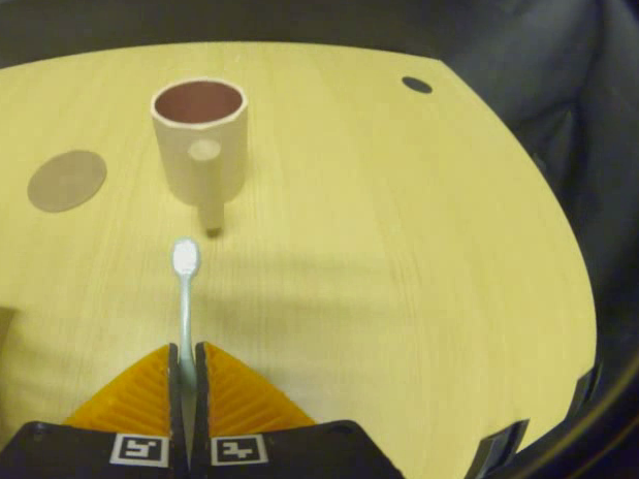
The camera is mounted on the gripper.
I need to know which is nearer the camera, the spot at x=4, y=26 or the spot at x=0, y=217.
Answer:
spot at x=0, y=217
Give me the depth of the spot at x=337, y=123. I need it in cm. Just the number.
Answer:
40.0
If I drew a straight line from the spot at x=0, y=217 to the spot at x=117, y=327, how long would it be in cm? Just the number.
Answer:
19.9
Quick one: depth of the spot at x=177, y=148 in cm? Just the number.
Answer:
22.4
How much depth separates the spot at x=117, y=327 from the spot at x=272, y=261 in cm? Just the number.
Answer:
6.4
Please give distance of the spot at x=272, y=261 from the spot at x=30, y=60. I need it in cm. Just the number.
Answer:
68.0
